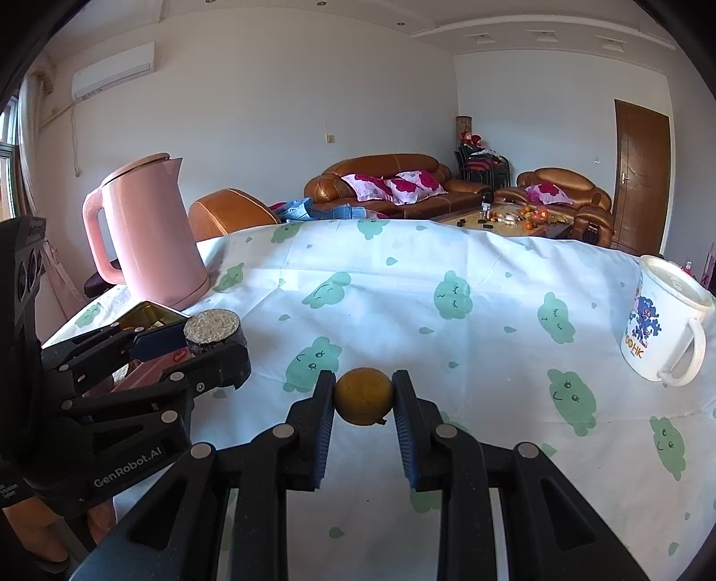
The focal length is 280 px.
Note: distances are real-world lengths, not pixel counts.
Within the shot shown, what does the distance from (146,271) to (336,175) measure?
248.7 cm

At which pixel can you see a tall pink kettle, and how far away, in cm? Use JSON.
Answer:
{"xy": [152, 233], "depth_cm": 28.2}

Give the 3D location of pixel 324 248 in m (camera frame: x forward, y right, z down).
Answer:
(0.363, -0.050, -0.080)

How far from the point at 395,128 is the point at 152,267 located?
11.574 ft

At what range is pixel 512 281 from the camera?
0.274m

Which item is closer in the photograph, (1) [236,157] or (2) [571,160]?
(1) [236,157]

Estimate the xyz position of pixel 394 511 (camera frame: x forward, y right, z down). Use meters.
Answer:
(0.120, 0.018, 0.112)

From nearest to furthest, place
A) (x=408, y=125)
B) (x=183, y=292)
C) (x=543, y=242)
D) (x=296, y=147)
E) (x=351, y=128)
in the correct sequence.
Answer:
(x=543, y=242) < (x=183, y=292) < (x=296, y=147) < (x=351, y=128) < (x=408, y=125)

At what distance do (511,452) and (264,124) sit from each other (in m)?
2.832

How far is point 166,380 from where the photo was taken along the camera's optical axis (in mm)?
97

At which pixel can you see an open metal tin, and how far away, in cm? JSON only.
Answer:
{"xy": [148, 311], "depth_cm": 28.2}

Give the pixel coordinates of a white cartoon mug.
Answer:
(662,322)

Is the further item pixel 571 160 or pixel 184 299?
pixel 571 160

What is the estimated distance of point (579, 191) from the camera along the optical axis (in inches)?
92.62

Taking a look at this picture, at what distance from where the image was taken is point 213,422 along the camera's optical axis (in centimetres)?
18.0

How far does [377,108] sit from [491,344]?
11.350 ft

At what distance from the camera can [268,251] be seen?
0.388m

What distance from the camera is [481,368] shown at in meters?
0.205

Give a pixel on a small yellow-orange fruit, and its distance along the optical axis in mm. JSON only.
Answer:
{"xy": [363, 391], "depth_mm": 103}

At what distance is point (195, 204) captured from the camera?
1292 millimetres

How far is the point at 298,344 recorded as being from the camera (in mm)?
254
